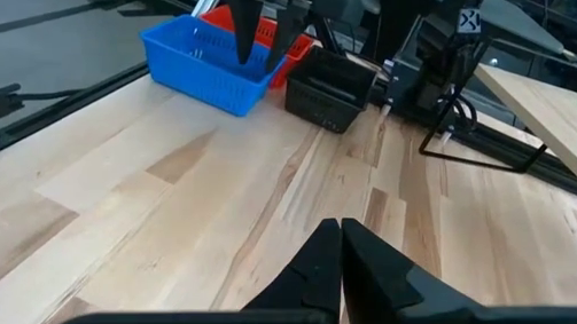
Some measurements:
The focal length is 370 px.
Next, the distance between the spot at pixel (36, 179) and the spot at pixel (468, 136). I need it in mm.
584 millimetres.
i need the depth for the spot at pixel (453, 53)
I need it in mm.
532 millimetres.
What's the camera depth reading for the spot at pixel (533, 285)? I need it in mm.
387 millimetres.
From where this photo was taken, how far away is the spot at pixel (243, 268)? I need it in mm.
302 millimetres.
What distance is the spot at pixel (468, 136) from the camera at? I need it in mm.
603 millimetres.
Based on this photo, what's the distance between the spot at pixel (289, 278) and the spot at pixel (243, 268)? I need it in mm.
245 millimetres.
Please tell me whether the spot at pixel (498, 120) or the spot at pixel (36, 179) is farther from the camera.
The spot at pixel (498, 120).
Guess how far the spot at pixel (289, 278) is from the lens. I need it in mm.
69 millimetres.
